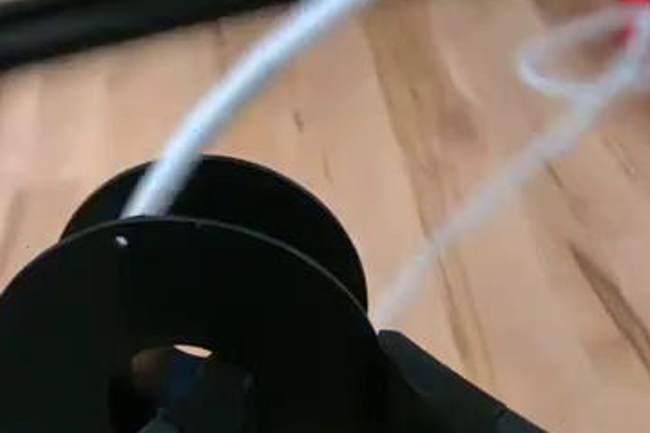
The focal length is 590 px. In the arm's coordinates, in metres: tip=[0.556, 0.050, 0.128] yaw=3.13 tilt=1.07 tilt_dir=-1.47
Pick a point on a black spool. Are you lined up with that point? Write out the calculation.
Black spool: at (180, 365)
Where the gripper would land, going straight down: (319, 363)
Gap right in the image ≈ -0.023 m
Gap up in the image ≈ -0.003 m
Image right, in the arm's axes = (cos(yaw), sin(yaw)) = (cos(3.13), sin(3.13)) = (-1.000, 0.012)
Image up, in the arm's axes = (-sin(yaw), cos(yaw)) = (-0.012, -1.000)
Move = gap right × image right + gap up × image up = -0.023 × (-1.000, 0.012) + (-0.003) × (-0.012, -1.000) = (0.023, 0.003) m
Goal = tip + move = (0.556, 0.050) + (0.023, 0.003) = (0.579, 0.053) m
Distance to move = √(0.023² + 0.003²) = 0.023 m
Lined up (within 0.02 m)? 0.023 ≥ 0.02, so no
